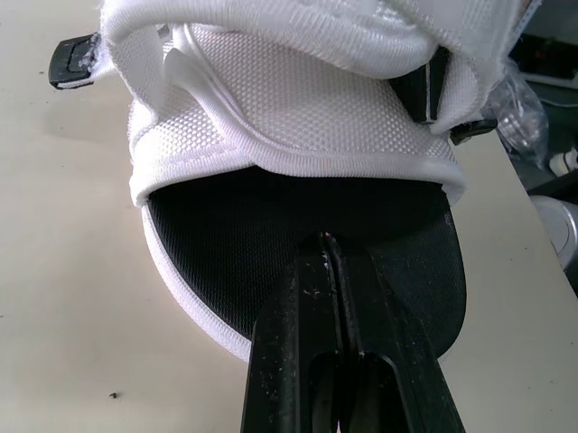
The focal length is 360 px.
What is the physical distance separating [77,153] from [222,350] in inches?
3.57

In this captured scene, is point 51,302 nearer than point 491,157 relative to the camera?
Yes

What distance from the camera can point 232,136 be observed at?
87 millimetres

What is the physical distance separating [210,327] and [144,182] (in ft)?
0.143

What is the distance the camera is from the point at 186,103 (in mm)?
94

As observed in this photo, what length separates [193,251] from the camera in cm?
10.0

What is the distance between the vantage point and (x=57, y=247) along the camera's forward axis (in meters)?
0.106

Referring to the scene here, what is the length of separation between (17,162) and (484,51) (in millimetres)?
148

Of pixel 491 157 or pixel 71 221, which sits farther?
pixel 491 157

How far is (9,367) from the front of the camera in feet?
0.288

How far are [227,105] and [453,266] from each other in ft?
0.273

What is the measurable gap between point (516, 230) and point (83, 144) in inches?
7.16

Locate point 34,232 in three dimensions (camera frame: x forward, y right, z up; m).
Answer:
(0.108, -0.081, -0.005)

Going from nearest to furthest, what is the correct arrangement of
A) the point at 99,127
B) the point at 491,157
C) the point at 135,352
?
the point at 135,352 → the point at 99,127 → the point at 491,157

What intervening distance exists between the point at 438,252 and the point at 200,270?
0.073 metres

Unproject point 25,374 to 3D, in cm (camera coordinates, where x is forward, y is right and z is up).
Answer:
(8.7, -6.8, -4.1)

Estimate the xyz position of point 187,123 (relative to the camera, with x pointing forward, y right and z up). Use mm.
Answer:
(92, -28, 24)

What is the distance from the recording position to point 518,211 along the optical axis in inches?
6.35

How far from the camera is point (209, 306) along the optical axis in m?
0.097

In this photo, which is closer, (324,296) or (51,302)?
(324,296)

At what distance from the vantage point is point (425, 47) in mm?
76

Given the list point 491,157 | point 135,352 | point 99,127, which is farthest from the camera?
point 491,157

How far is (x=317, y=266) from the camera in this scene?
75mm
